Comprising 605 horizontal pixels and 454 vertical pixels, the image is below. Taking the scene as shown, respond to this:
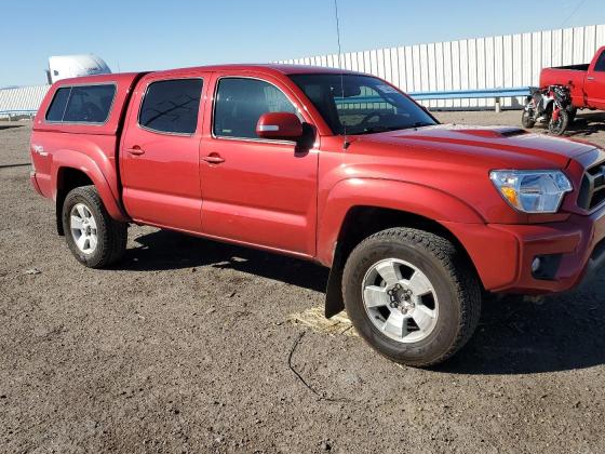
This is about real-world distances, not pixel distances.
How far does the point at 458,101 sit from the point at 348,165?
18574mm

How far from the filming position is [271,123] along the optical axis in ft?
11.6

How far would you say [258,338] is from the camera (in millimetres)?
3910

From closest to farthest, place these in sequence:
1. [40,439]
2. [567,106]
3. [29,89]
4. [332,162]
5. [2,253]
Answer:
[40,439] < [332,162] < [2,253] < [567,106] < [29,89]

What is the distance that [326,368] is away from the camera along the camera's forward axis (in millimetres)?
3463

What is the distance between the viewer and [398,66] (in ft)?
73.0

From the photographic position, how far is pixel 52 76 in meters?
25.4

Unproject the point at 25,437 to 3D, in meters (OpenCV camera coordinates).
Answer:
(-1.41, 1.07, 2.88)

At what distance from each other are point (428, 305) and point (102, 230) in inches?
130

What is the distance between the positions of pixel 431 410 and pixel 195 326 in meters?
1.90

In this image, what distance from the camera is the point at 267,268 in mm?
5402

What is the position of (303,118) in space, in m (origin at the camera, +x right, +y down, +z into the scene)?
(0.00, -0.75, 3.83)

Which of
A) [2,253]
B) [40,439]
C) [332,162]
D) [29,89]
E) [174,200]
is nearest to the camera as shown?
[40,439]

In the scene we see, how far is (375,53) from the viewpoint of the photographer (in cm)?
2299

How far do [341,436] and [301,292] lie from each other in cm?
203

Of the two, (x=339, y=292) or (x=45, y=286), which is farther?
(x=45, y=286)

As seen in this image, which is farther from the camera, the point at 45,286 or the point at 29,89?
the point at 29,89

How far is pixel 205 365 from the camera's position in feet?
11.7

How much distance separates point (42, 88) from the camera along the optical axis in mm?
41845

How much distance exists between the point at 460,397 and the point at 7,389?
2650 millimetres

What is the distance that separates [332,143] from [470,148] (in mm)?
874

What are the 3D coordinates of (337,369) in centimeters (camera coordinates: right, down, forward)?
(22, 87, 344)

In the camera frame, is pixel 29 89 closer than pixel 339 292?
No
